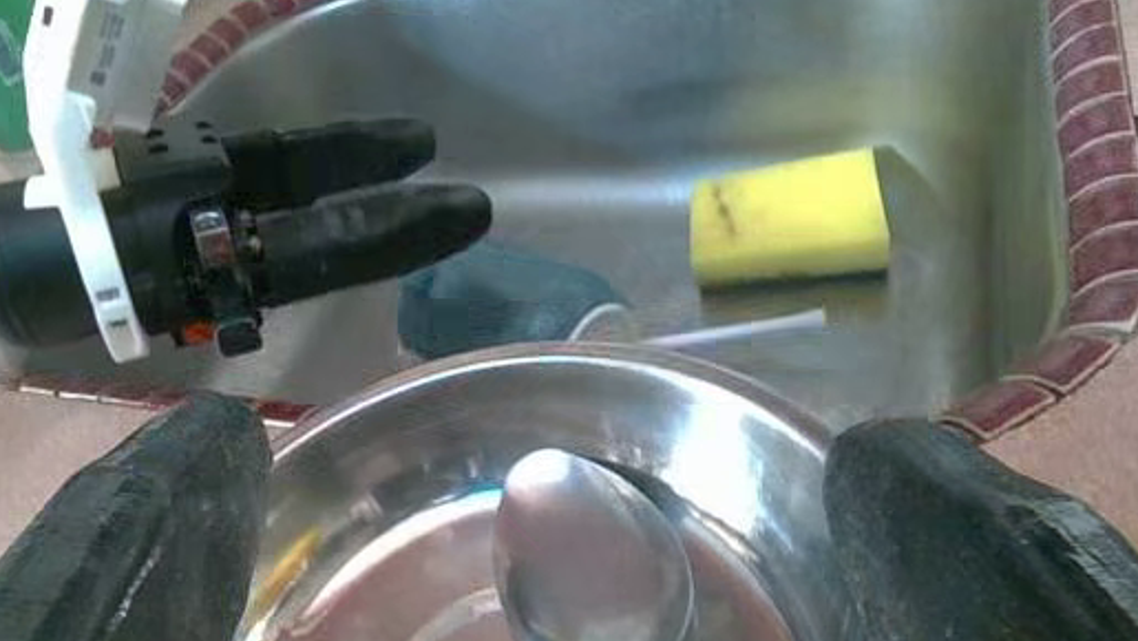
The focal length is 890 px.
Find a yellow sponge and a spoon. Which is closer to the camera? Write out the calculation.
Yellow sponge: pixel (801, 217), depth ≈ 44.2 cm
Spoon: pixel (588, 558), depth ≈ 18.2 cm
Comparison: 18.2 < 44.2
Closer: spoon
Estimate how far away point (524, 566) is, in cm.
18.7
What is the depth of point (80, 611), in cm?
6.2
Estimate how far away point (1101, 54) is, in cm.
26.1
